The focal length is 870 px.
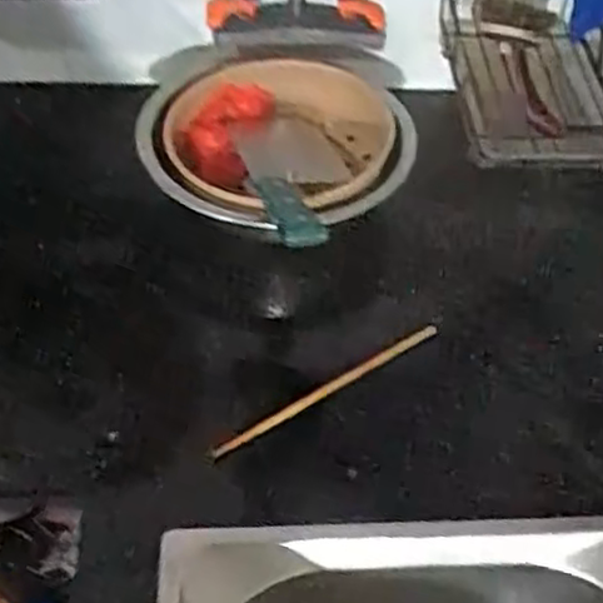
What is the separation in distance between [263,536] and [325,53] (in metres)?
0.537

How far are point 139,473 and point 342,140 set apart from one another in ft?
1.373

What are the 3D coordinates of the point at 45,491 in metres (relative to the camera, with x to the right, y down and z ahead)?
(-0.273, 0.205, 0.927)

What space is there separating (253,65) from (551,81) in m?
0.321

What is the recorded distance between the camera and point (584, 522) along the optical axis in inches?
26.01

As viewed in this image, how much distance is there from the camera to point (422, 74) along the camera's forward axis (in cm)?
100.9

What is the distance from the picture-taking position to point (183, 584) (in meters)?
0.616

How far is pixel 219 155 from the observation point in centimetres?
87.3

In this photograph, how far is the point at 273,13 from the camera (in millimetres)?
939

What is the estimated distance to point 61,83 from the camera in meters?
0.997

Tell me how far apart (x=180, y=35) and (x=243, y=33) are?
0.241ft

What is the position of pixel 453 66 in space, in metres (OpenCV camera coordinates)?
(0.166, -0.251, 0.963)

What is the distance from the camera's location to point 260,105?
928mm

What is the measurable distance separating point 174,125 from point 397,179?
0.226 m

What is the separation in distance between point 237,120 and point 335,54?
13.5 centimetres

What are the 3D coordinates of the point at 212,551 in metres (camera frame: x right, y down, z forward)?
(-0.066, 0.185, 0.628)

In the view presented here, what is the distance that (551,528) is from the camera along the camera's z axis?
2.157ft

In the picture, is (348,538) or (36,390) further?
(36,390)

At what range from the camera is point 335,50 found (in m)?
0.944
